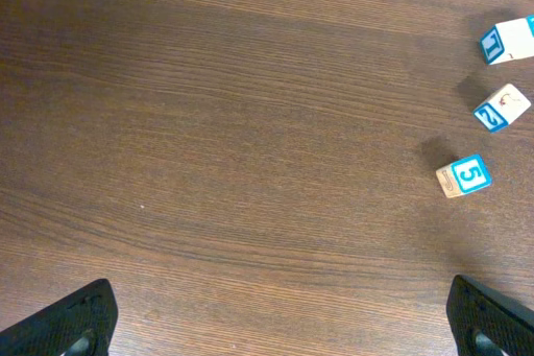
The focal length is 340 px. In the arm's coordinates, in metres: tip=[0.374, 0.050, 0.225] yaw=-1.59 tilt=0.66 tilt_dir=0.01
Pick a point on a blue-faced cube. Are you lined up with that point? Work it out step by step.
Blue-faced cube: at (518, 39)
Going straight down, the gripper lands at: (287, 261)
Error right in the picture ≈ 0.227 m
Error up in the picture ≈ 0.216 m
Picture right, in the arm's axes = (cos(yaw), sin(yaw)) = (cos(-1.59), sin(-1.59)) = (-0.019, -1.000)
Picture up, in the arm's axes = (-sin(yaw), cos(yaw)) = (1.000, -0.019)
Move = error right × picture right + error up × picture up = 0.227 × (-0.019, -1.000) + 0.216 × (1.000, -0.019) = (0.212, -0.231) m
Target = tip + move = (0.374, 0.050) + (0.212, -0.231) = (0.586, -0.181) m
Distance to move = √(0.212² + (-0.231)²) = 0.314 m
Lined up (within 0.02 m)? 0.314 ≥ 0.02, so no
